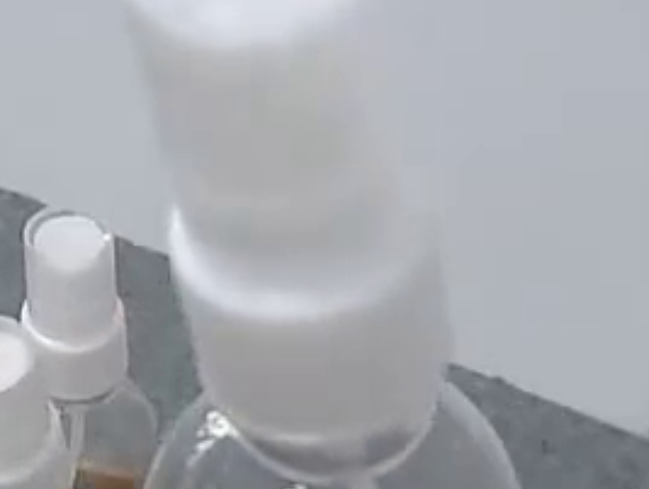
In this picture, how far from the camera is pixel (387, 35)?
[1] 40.8 centimeters [2] 65.5 centimeters
Answer: [1] 40.8 centimeters
If you stretched a string from pixel (465, 319) straight to pixel (638, 62), how long would it be?
[1] 12.6 centimeters [2] 7.1 centimeters [3] 40.1 centimeters [4] 22.5 centimeters
Answer: [1] 12.6 centimeters
Quick one: depth of pixel (149, 388)?
[1] 41.8 centimeters [2] 59.6 centimeters
Answer: [1] 41.8 centimeters
Depth estimate for pixel (47, 57), please.
[1] 47.3 centimeters [2] 9.2 centimeters [3] 27.4 centimeters [4] 15.9 centimeters
Answer: [1] 47.3 centimeters
Say how far pixel (120, 344) is from pixel (387, 35).
[1] 20.3 centimeters [2] 11.6 centimeters
Answer: [1] 20.3 centimeters
Pixel (120, 344) or pixel (638, 62), which one's closer?
[1] pixel (638, 62) [2] pixel (120, 344)
Answer: [2] pixel (120, 344)
How far away from the viewer does pixel (465, 319) sit?
[1] 45.1 centimeters [2] 72.9 centimeters
Answer: [1] 45.1 centimeters
Need depth of pixel (164, 263) from the camera.
[1] 49.3 centimeters [2] 23.2 centimeters [3] 104.7 centimeters
Answer: [1] 49.3 centimeters
